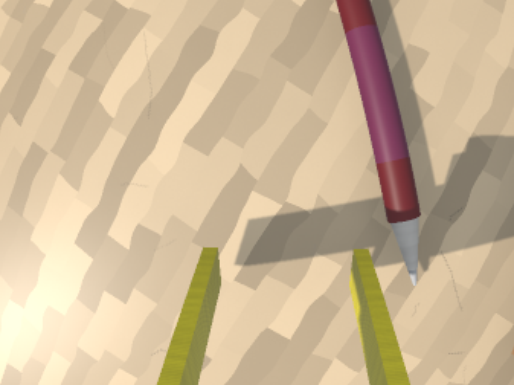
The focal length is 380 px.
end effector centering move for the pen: 2.4 cm to the right / 5.5 cm up.
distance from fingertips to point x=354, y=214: 2.7 cm.
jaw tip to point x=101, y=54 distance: 9.5 cm.
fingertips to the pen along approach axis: 1.9 cm.
